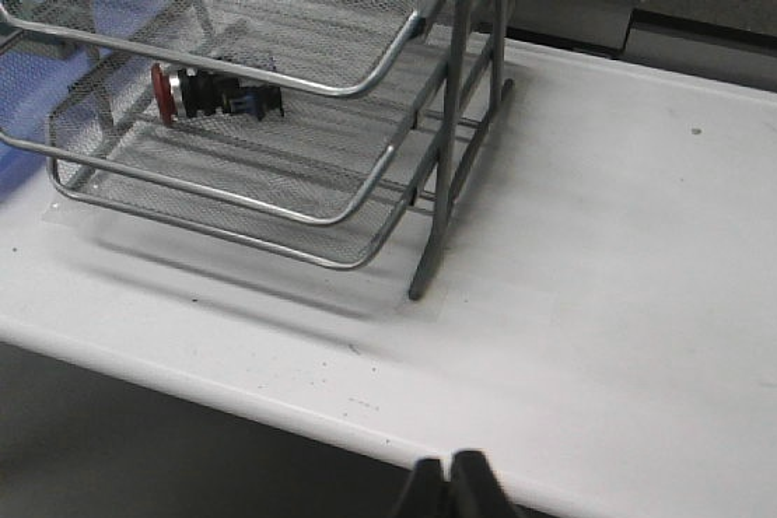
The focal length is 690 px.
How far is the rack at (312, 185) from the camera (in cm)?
48.5
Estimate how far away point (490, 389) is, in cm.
44.2
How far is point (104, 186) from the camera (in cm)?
50.4
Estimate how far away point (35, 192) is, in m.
0.54
